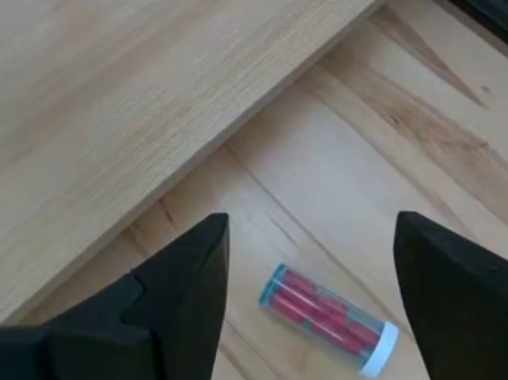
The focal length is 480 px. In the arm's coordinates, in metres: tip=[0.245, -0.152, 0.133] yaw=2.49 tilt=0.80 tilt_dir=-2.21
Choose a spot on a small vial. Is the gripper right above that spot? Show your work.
Small vial: pixel (332, 320)
Spot straight below the gripper: (296, 307)
Offset right in the image ≈ 0.016 m
Offset up in the image ≈ -0.005 m
Image right, in the arm's axes = (cos(yaw), sin(yaw)) = (cos(2.49), sin(2.49)) = (-0.795, 0.606)
Image up, in the arm's axes = (-sin(yaw), cos(yaw)) = (-0.606, -0.795)
Move = offset right × image right + offset up × image up = 0.016 × (-0.795, 0.606) + (-0.005) × (-0.606, -0.795) = (-0.010, 0.014) m
Target = tip + move = (0.245, -0.152) + (-0.010, 0.014) = (0.235, -0.138) m
Length of the move = √((-0.010)² + 0.014²) = 0.017 m
Lined up (within 0.02 m)? 0.017 < 0.02, so yes
